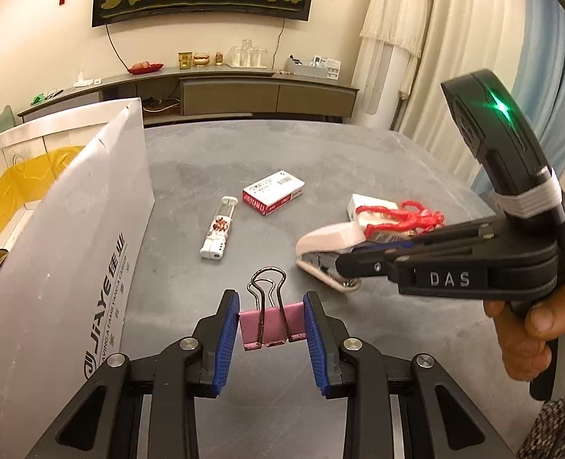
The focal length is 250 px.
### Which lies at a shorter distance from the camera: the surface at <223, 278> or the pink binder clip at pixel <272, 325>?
pink binder clip at pixel <272, 325>

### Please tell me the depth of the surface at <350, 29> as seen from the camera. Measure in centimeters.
142.3

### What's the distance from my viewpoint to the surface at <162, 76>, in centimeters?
105.5

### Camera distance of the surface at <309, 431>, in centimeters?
11.8

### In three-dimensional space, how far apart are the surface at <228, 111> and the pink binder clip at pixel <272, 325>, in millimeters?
1465

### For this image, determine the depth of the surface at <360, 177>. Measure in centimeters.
36.6

